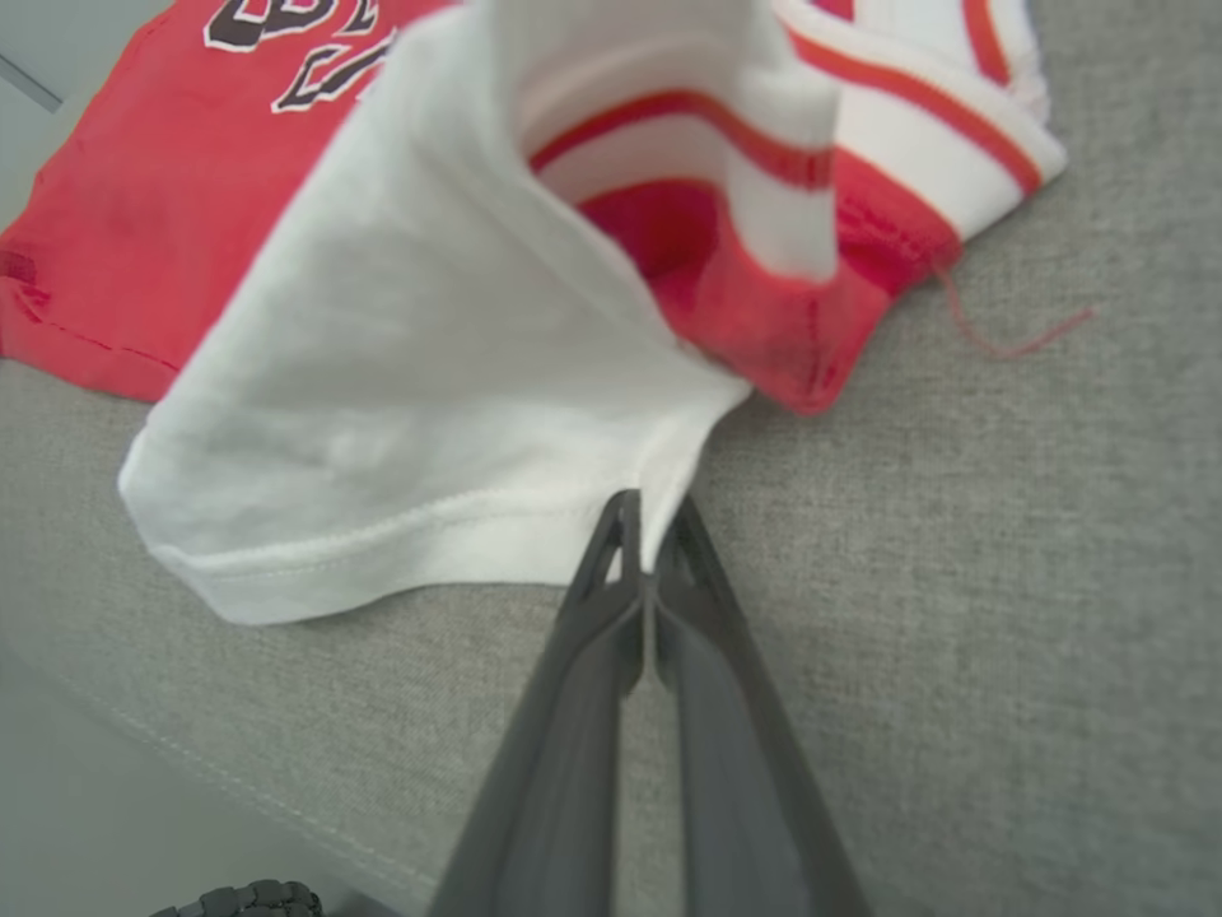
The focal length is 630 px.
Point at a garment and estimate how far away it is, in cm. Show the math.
Position in the image: (634, 192)
Opposite edges: (362, 105), (702, 441)
Apparent size = √((702 - 362)² + (441 - 105)²) = 478 px
True size ≈ 6.1 cm
Distance = focal length · true size / apparent size = 630 · 6.1 / 478 = 8.0 cm
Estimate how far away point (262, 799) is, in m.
0.149
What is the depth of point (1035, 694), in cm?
7.4
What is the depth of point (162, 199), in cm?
20.2
